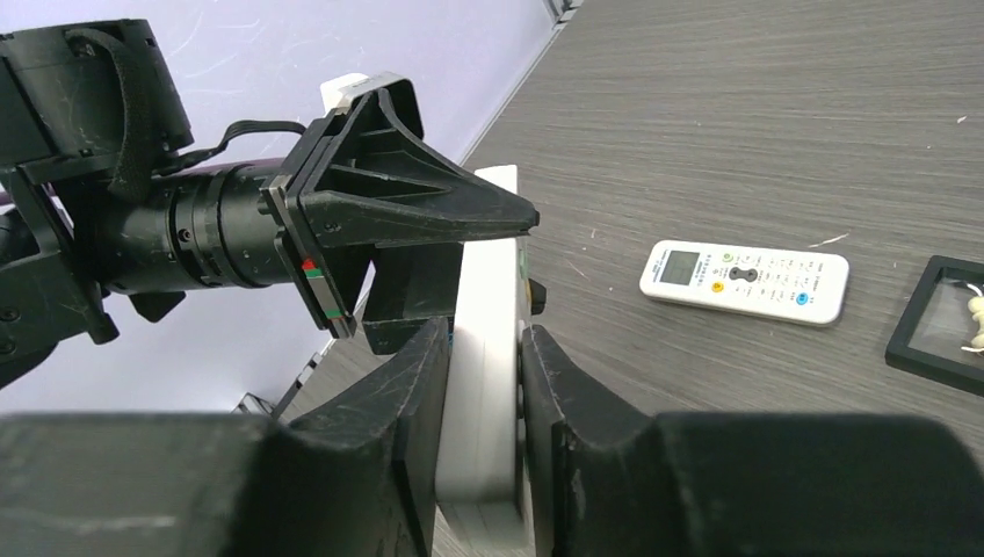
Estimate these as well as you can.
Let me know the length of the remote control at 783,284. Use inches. Roughly 5.1 inches.
